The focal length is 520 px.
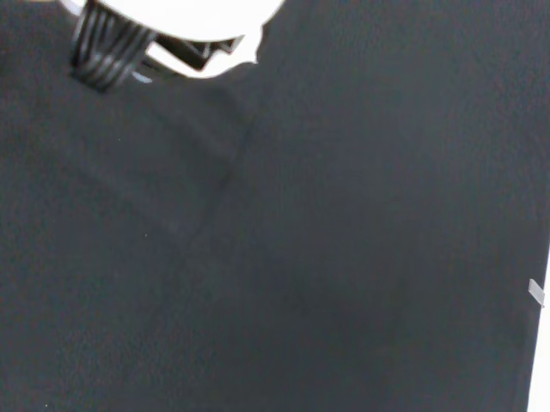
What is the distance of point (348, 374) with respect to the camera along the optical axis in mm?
426

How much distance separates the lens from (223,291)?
35.3cm

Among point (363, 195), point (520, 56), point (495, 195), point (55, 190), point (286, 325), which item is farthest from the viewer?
point (520, 56)

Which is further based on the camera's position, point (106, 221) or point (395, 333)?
point (395, 333)

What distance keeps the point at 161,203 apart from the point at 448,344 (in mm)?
344

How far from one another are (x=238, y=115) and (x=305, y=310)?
15.6 cm

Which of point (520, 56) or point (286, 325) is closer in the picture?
point (286, 325)

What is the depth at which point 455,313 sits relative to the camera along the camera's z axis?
0.54 m

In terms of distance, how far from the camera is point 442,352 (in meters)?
0.52

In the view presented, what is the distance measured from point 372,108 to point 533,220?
33.9 cm

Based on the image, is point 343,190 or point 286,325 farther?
point 343,190

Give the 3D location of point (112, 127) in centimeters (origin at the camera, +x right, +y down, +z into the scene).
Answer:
(-9.8, -4.7, 31.4)

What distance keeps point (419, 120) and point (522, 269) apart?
256mm

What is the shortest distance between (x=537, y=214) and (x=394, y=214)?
31.8 centimetres

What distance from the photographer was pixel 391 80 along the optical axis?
51.7cm

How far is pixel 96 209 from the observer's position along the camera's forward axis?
30.1 centimetres

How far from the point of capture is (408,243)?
1.654ft

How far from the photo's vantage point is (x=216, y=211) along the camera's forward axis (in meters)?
0.36

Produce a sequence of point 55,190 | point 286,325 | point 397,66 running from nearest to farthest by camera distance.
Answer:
point 55,190 < point 286,325 < point 397,66

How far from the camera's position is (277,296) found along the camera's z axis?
0.38 metres

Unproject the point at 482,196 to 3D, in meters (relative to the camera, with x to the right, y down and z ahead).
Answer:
(0.238, -0.011, 0.613)

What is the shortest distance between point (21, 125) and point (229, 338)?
0.598 ft

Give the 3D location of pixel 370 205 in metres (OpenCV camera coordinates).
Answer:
(0.084, -0.001, 0.472)
